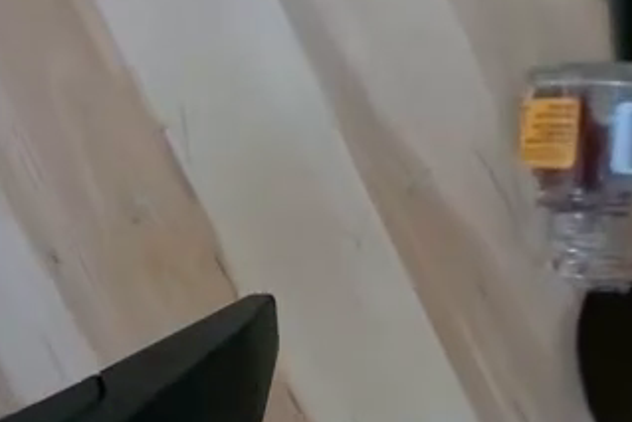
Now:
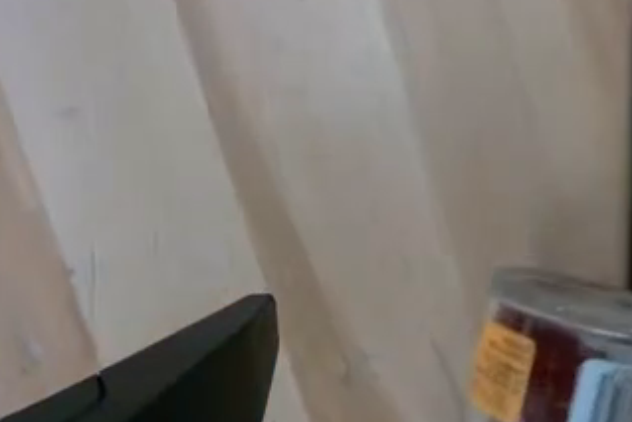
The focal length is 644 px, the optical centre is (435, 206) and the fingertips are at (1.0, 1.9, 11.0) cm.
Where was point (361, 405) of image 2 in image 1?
[427, 209]
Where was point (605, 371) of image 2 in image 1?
out of view
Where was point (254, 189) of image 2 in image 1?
[313, 39]
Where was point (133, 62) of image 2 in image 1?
out of view
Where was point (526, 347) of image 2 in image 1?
[570, 105]
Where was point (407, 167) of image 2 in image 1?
[435, 2]
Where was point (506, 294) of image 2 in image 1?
[540, 78]
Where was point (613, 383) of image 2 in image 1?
out of view
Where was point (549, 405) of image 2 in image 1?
[595, 145]
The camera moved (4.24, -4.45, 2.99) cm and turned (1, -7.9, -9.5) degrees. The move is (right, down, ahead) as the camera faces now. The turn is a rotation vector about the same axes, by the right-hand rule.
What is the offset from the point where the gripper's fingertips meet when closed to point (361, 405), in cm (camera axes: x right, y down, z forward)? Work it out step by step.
Match in image 1: (427, 209)
Lens distortion: small
Without the rotation = (427, 209) rotated by (-1, 7.9, 9.5) degrees = (514, 226)
Disparity in y = 226 − 405 = -179 px
Pixels from centre = 226 − 206 = 20 px
Depth = (focal length × move down − pixels from centre × move ahead) / disparity = (644 × (-4.45) − 20 × 2.99) / (-179) = (-2865.8 − 59.8) / (-179) = -2925.6 / (-179) = 16.3 cm
Right of the camera = (x − centre x) × depth / focal length = (361 − 435) × 16.3 / 644 = -1.9 cm
Down from the camera = (y − centre y) × depth / focal length = (405 − 206) × 16.3 / 644 = 5.0 cm
From the fingertips = (right, down, depth) − fingertips = (-1.9, 5.0, 16.3) − (1.0, 1.9, 11.0) = (-2.9, 3.1, 5.3) cm
Between the fingers? no
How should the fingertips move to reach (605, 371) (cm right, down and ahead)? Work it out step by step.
Match in image 1: out of view, so can't triangulate
Depth ≈ 12.8 cm
Right of the camera = (x − centre x) × depth / focal length = (605 − 435) × 12.8 / 644 = 3.4 cm
Down from the camera = (y − centre y) × depth / focal length = (371 − 206) × 12.8 / 644 = 3.3 cm
From the fingertips = (right, down, depth) − fingertips = (3.4, 3.3, 12.8) − (1.0, 1.9, 11.0) = (2.4, 1.4, 1.8) cm
Between the fingers? no
